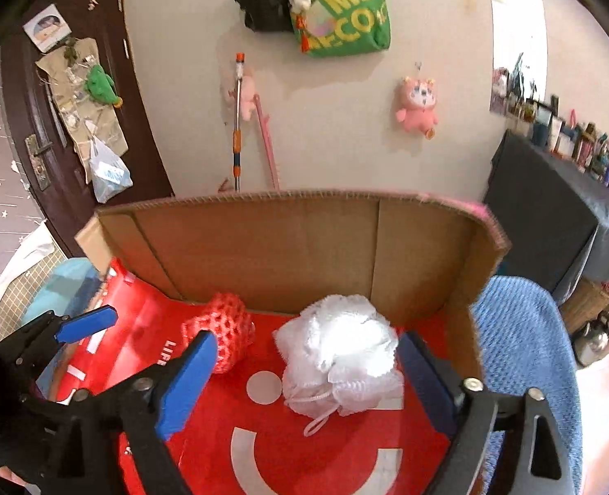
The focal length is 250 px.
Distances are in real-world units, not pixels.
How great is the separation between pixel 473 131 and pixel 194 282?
3.741 ft

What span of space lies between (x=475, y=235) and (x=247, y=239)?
0.157m

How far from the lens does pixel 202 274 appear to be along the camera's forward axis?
0.223m

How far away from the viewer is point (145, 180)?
3.954 ft

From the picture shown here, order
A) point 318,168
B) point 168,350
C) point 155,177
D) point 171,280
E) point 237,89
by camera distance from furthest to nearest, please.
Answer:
point 155,177 > point 318,168 > point 237,89 > point 171,280 > point 168,350

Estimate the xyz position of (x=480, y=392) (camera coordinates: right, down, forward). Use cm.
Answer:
(5.7, 4.5, 5.6)

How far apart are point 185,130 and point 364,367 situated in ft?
4.604

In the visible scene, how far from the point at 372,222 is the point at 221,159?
1.268 metres

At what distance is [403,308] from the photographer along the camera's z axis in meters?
0.199

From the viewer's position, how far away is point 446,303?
0.598 ft

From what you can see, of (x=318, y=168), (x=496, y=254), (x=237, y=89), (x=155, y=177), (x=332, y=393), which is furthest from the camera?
(x=155, y=177)

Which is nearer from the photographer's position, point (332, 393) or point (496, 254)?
point (496, 254)

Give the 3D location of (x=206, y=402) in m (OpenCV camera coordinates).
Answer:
(-0.088, 0.135, 0.179)

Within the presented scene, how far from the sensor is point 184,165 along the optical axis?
4.293 feet

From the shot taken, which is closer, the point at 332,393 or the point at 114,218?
the point at 332,393

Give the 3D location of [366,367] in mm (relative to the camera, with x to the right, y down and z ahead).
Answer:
(39, 75, 141)

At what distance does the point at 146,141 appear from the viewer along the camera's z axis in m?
1.145

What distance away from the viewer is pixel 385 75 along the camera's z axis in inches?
30.50

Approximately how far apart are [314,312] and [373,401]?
79mm

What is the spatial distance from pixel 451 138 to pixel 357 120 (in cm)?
41.1

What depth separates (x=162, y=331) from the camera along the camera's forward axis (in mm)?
240

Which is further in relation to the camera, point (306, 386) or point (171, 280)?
point (171, 280)

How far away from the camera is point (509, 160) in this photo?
0.722 meters
